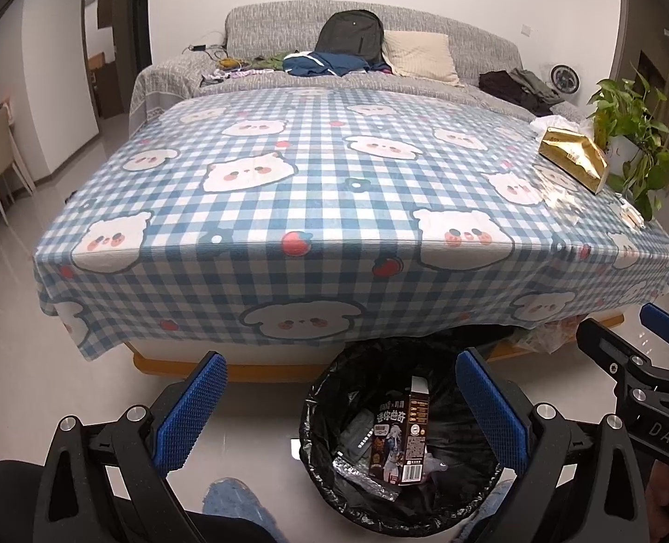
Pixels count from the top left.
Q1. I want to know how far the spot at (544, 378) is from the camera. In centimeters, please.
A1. 59.4

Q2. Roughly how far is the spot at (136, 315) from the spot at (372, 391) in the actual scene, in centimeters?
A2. 36.6

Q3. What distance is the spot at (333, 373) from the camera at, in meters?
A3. 0.346

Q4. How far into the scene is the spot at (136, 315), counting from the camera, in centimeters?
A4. 27.0

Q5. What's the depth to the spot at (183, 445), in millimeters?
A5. 68

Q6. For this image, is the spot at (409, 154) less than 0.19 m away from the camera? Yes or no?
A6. No

